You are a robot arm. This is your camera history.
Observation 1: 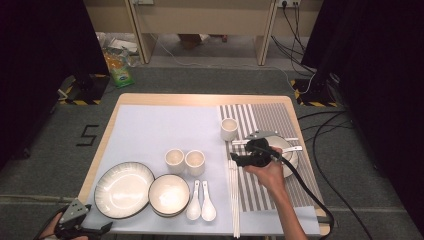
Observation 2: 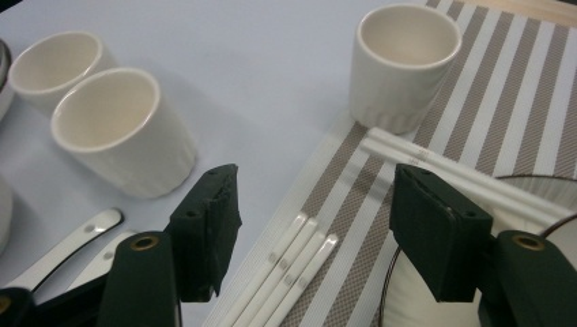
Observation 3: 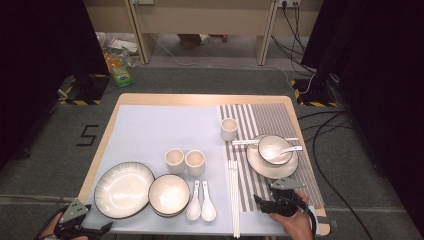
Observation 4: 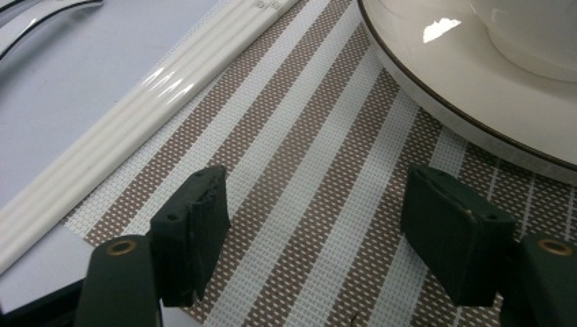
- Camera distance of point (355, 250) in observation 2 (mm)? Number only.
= 185
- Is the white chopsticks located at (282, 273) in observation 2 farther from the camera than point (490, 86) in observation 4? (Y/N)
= Y.
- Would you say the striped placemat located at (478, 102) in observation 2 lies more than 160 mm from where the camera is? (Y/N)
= Y.
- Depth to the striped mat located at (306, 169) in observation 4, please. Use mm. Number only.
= 117
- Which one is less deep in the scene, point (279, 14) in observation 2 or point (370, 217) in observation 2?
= point (370, 217) in observation 2
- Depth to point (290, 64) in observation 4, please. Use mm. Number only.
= 145
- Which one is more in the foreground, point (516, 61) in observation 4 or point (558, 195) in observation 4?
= point (558, 195) in observation 4
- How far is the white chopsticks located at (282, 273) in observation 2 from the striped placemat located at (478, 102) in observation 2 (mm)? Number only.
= 201
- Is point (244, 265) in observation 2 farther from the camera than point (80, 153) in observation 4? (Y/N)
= Y.
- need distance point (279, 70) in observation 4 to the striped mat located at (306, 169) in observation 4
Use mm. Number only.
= 56
